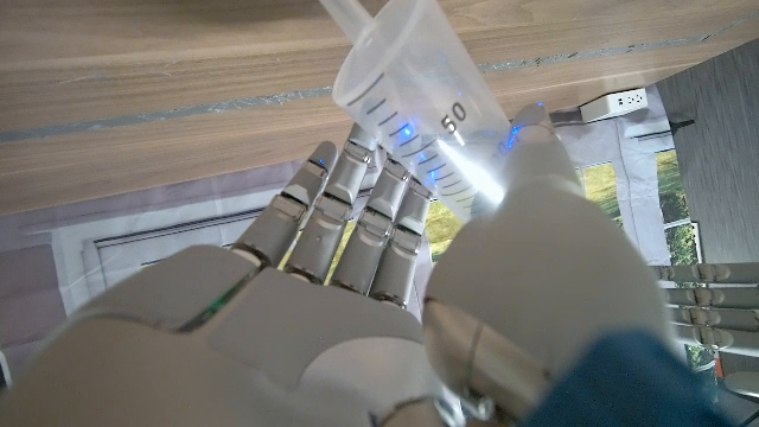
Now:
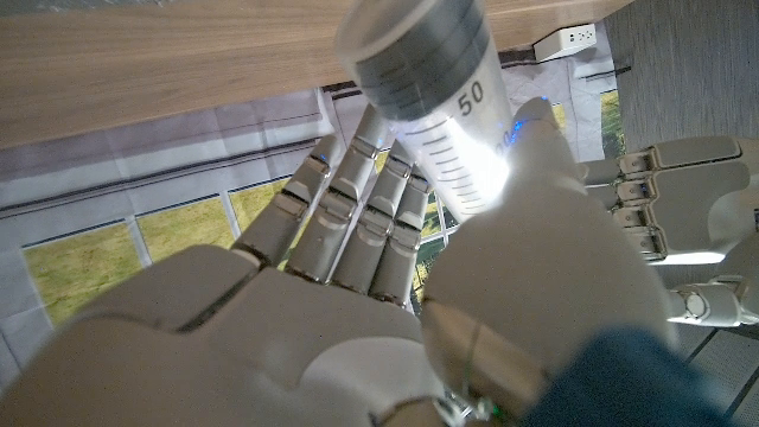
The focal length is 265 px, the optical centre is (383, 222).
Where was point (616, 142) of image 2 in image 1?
[676, 202]
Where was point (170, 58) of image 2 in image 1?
[273, 132]
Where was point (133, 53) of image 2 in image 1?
[251, 130]
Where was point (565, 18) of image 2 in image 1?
[612, 85]
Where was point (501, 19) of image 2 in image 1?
[546, 91]
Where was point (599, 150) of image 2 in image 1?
[656, 208]
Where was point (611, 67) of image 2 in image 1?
[666, 126]
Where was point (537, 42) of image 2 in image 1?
[584, 104]
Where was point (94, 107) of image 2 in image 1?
[211, 163]
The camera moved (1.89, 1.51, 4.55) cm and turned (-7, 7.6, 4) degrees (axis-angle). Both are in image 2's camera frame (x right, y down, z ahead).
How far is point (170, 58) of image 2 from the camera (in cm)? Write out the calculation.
In image 1: (273, 132)
Lens distortion: small, but non-square pixels can throw off triangulation
Estimated depth ≈ 28.1 cm
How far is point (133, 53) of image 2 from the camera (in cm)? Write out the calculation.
In image 1: (251, 130)
Lens distortion: small, but non-square pixels can throw off triangulation
Estimated depth ≈ 25.7 cm
